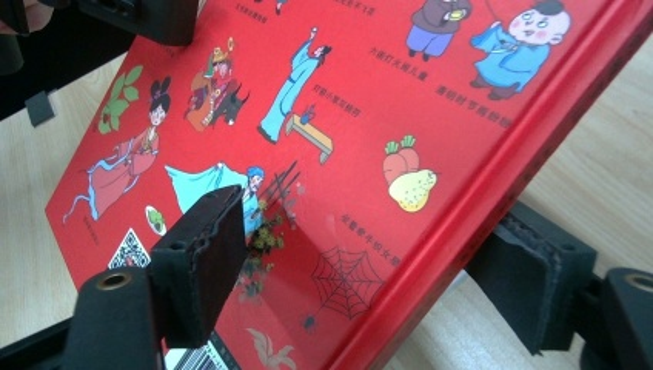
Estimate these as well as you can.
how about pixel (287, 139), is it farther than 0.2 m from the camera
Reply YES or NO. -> NO
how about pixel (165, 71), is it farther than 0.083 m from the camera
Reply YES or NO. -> YES
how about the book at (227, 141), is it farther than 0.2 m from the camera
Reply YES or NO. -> NO
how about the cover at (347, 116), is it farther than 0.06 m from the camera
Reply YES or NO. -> YES
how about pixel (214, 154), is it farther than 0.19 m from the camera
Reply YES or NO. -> NO
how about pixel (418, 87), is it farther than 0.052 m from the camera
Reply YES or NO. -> YES
